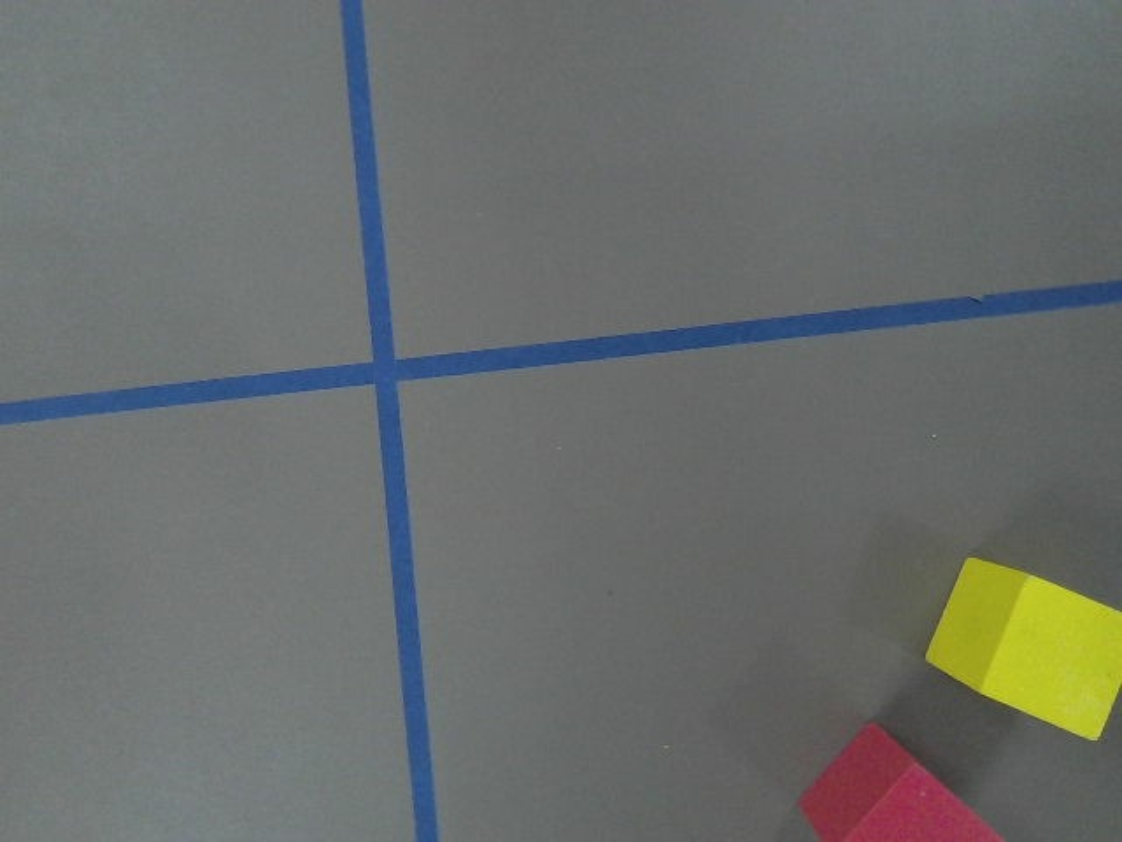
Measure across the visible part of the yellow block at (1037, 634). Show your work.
Real size ≈ 4.9 cm
Opposite edges: (1009, 704), (1058, 585)
Apparent size = √((1058 - 1009)² + (704 - 585)²) = 129 px
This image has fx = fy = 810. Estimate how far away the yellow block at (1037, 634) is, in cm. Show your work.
Depth = focal length · real size / apparent size = 810 · 4.9 / 129 = 30.8 cm
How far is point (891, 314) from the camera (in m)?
0.367
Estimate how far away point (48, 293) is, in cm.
37.7
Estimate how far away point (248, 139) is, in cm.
37.6
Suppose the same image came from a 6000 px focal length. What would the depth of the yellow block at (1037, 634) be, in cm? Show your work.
Depth = focal length · real size / apparent size = 6000 · 4.9 / 129 = 227.9 cm
